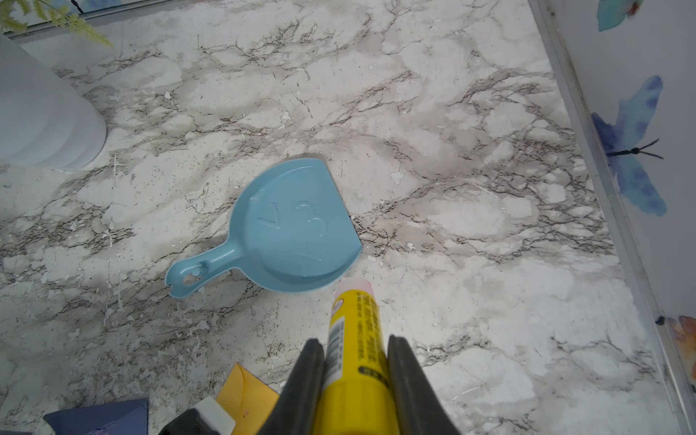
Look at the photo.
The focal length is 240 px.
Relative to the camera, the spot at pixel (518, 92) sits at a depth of 30.4 centimeters.
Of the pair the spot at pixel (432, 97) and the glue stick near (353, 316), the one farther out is the spot at pixel (432, 97).
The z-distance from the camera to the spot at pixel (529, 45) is 31.5 centimeters.
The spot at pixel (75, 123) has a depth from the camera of 29.9 centimeters.
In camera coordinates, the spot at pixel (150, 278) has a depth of 29.8 centimeters.
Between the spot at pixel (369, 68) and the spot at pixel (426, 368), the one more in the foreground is the spot at pixel (426, 368).
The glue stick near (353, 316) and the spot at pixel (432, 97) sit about 30.2 centimeters from each other.
